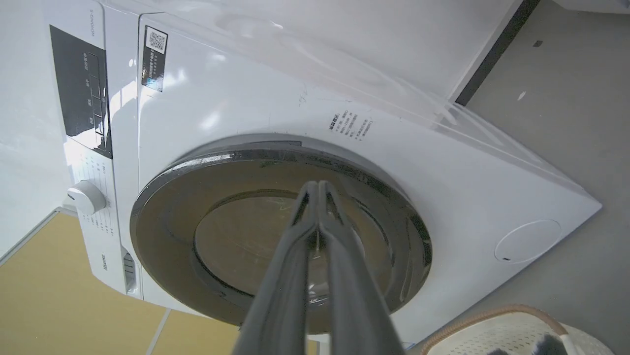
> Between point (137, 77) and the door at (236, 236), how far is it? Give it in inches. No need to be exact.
12 inches
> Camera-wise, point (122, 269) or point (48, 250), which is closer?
point (122, 269)
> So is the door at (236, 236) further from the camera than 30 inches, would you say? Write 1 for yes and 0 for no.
0
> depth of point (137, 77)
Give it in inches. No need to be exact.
11 inches
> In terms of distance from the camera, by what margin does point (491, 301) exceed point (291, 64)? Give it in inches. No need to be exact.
9 inches
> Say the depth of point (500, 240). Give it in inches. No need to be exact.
16 inches
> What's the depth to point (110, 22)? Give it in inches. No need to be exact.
10 inches
